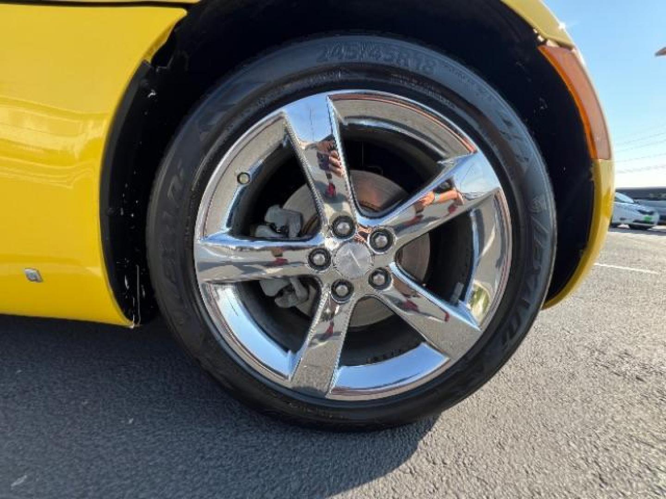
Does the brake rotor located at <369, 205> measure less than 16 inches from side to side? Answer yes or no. yes
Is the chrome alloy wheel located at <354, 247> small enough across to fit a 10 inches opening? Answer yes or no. no
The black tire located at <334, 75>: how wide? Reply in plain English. The real width of the black tire located at <334, 75> is roughly 26 inches.
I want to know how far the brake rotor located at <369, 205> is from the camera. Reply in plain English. Looking through the camera, the brake rotor located at <369, 205> is about 39 inches away.
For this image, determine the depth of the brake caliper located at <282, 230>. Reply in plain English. In this image, the depth of the brake caliper located at <282, 230> is roughly 39 inches.
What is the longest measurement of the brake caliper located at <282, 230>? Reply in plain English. The estimate for the length of the brake caliper located at <282, 230> is 7 inches.
